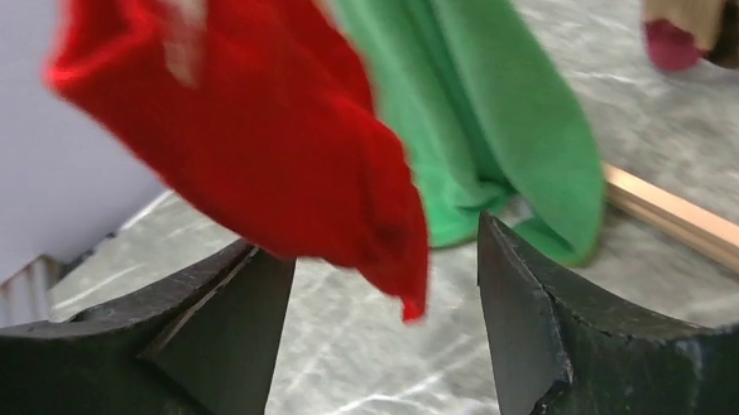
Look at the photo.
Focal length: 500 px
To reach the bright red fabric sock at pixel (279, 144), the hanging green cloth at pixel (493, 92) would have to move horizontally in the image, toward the left.
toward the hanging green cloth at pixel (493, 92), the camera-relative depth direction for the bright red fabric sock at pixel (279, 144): farther
